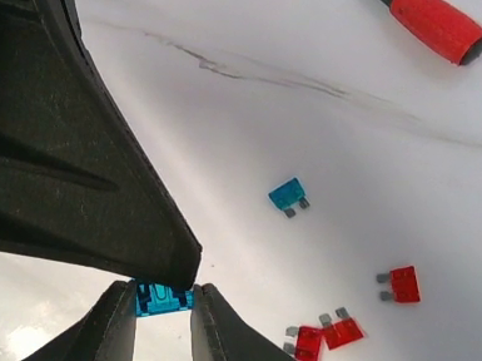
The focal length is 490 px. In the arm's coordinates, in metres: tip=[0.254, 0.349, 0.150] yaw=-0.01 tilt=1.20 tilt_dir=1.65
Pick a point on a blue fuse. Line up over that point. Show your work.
Blue fuse: at (289, 196)
Going straight down, the gripper lands at: (154, 293)
Offset right in the image ≈ 0.044 m
Offset up in the image ≈ 0.079 m
Image right, in the arm's axes = (cos(yaw), sin(yaw)) = (cos(-0.01), sin(-0.01)) = (1.000, -0.010)
Image up, in the arm's axes = (-sin(yaw), cos(yaw)) = (0.010, 1.000)
Move = offset right × image right + offset up × image up = 0.044 × (1.000, -0.010) + 0.079 × (0.010, 1.000) = (0.045, 0.079) m
New position = tip + move = (0.254, 0.349) + (0.045, 0.079) = (0.299, 0.428) m
Distance to move = √(0.045² + 0.079²) = 0.091 m
Lined up before the move (within 0.02 m)? 0.091 ≥ 0.02, so no
